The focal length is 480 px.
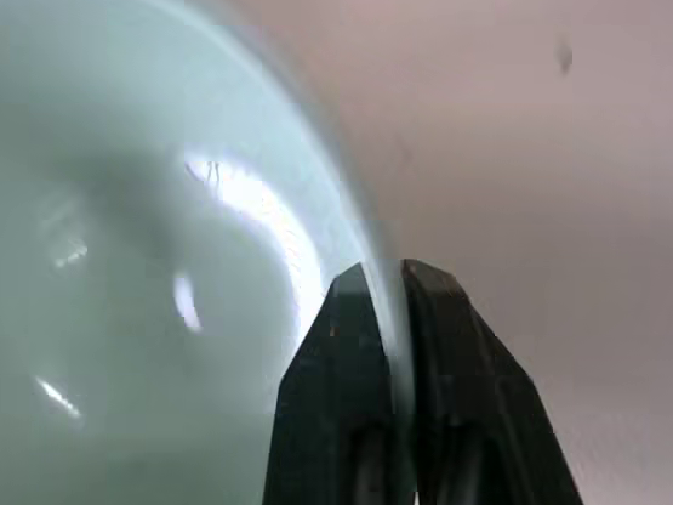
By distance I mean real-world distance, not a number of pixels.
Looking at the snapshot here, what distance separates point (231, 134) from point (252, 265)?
3.2cm

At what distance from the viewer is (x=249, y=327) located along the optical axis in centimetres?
12.3

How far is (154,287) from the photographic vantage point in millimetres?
132

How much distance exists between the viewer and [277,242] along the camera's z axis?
0.117 meters

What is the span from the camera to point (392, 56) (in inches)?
5.21

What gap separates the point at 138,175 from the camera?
0.128 meters

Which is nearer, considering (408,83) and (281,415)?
(281,415)

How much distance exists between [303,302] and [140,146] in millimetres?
60

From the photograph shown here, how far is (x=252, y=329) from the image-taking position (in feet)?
0.403

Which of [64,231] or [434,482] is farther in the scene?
[64,231]

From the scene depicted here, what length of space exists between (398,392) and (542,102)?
0.320 feet

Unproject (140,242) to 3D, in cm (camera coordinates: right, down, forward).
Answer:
(-5.4, -0.3, 13.2)

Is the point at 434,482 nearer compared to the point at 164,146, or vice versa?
the point at 434,482

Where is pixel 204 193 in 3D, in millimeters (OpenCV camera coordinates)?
(-34, -15, 122)

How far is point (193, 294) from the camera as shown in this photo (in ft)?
0.421

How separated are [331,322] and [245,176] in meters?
0.059

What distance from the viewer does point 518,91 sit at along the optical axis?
0.423 feet

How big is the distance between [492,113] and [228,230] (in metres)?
0.077

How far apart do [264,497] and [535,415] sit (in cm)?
3.5

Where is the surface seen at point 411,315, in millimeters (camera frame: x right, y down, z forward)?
(11, 9, 72)

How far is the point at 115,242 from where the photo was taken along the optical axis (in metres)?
0.134
